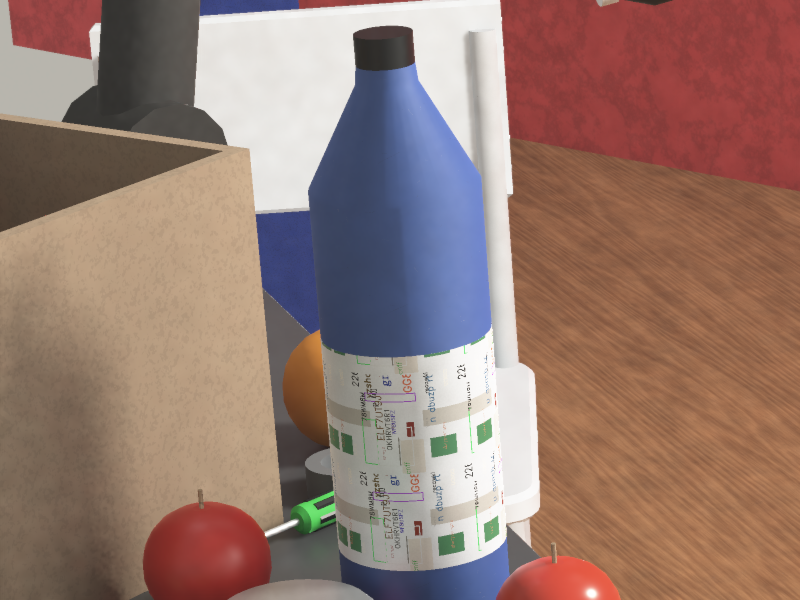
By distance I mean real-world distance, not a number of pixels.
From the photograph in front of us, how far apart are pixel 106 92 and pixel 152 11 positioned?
0.06 metres

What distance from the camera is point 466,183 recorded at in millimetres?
1672

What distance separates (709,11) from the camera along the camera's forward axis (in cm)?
578.0

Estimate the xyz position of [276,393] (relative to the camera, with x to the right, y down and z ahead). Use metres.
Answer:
(-0.078, 0.059, 2.120)

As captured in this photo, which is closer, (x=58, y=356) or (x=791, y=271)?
(x=58, y=356)

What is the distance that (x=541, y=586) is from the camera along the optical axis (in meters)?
1.64

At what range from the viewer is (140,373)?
70.52 inches

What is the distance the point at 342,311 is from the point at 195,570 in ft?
0.53

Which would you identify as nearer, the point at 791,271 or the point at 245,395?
the point at 245,395

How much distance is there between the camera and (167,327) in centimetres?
180.3

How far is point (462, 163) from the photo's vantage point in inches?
66.01

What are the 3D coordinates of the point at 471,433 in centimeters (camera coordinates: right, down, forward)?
(3.6, 6.8, 169.9)

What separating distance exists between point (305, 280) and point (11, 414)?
2863mm

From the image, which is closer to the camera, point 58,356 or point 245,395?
point 58,356

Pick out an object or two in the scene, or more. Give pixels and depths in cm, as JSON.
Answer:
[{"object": "bottle", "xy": [407, 341], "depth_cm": 167.3}]

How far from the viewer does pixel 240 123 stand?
344.6 centimetres

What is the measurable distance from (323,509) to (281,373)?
11.39 inches

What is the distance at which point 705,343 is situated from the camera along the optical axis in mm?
4990
